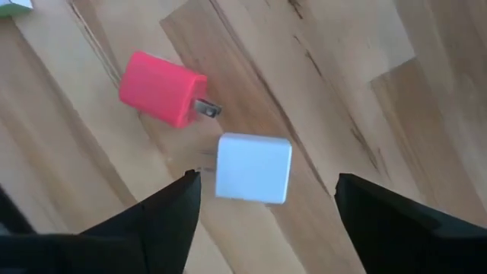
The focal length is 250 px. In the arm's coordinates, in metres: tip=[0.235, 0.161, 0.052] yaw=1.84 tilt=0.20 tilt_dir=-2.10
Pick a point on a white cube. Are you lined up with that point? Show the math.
White cube: pixel (253, 167)
Spot straight below the gripper: (274, 157)
Gap right in the picture ≈ -0.012 m
Gap up in the picture ≈ -0.006 m
Picture right, in the arm's axes = (cos(yaw), sin(yaw)) = (cos(1.84), sin(1.84)) = (-0.266, 0.964)
Picture up, in the arm's axes = (-sin(yaw), cos(yaw)) = (-0.964, -0.266)
Move = gap right × picture right + gap up × picture up = -0.012 × (-0.266, 0.964) + (-0.006) × (-0.964, -0.266) = (0.009, -0.010) m
Goal = tip + move = (0.235, 0.161) + (0.009, -0.010) = (0.244, 0.151) m
Distance to move = √(0.009² + (-0.010)²) = 0.013 m
Lined up (within 0.02 m)? 0.013 < 0.02, so yes
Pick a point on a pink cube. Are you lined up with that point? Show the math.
Pink cube: pixel (162, 90)
Spot straight below the gripper: (274, 157)
Gap right in the picture ≈ -0.062 m
Gap up in the picture ≈ 0.038 m
Picture right, in the arm's axes = (cos(yaw), sin(yaw)) = (cos(1.84), sin(1.84)) = (-0.266, 0.964)
Picture up, in the arm's axes = (-sin(yaw), cos(yaw)) = (-0.964, -0.266)
Move = gap right × picture right + gap up × picture up = -0.062 × (-0.266, 0.964) + 0.038 × (-0.964, -0.266) = (-0.020, -0.070) m
Goal = tip + move = (0.235, 0.161) + (-0.020, -0.070) = (0.215, 0.091) m
Distance to move = √((-0.020)² + (-0.070)²) = 0.073 m
Lined up (within 0.02 m)? 0.073 ≥ 0.02, so no
